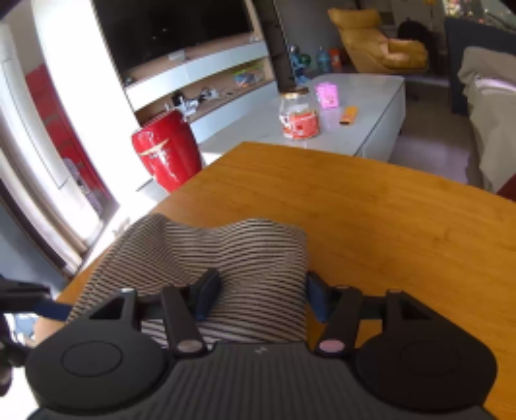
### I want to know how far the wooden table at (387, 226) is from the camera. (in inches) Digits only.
8.6

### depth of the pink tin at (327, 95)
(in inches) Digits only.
31.3

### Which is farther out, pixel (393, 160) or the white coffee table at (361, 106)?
pixel (393, 160)

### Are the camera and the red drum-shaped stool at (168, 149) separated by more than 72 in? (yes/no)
no

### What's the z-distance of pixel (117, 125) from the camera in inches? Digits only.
59.4

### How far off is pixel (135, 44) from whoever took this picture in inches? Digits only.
54.6

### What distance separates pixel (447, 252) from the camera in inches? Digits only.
6.8

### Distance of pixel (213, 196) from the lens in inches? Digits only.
13.6

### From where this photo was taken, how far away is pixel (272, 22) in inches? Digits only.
88.7

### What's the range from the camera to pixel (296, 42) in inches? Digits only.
109.5

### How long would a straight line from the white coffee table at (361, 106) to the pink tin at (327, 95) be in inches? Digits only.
5.5

